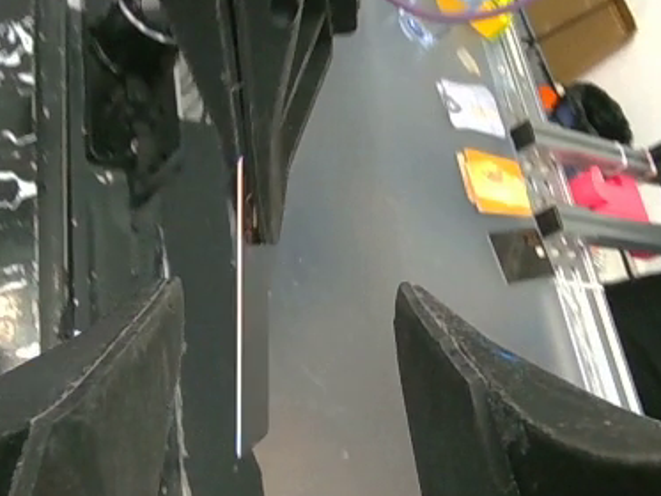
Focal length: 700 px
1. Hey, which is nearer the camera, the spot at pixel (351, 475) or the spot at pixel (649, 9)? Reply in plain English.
Between the spot at pixel (649, 9) and the spot at pixel (351, 475), the nearer to the camera turns out to be the spot at pixel (351, 475).
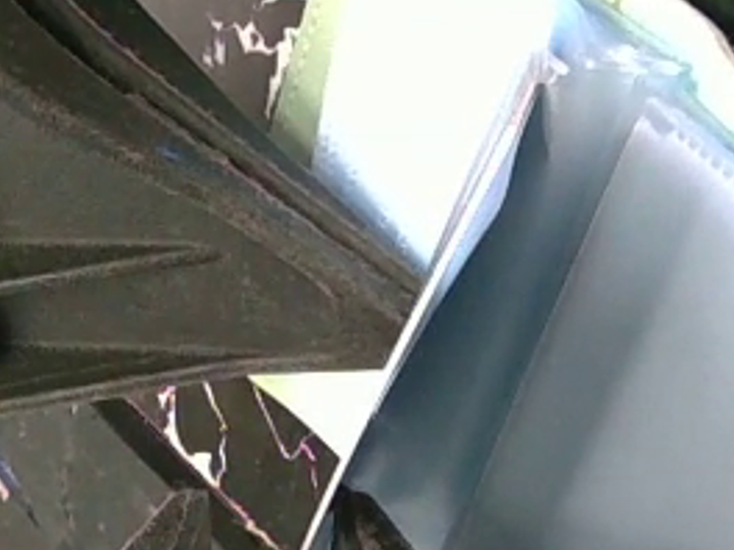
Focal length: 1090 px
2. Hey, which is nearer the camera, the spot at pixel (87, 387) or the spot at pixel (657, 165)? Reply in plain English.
Between the spot at pixel (657, 165) and the spot at pixel (87, 387), the nearer to the camera turns out to be the spot at pixel (657, 165).
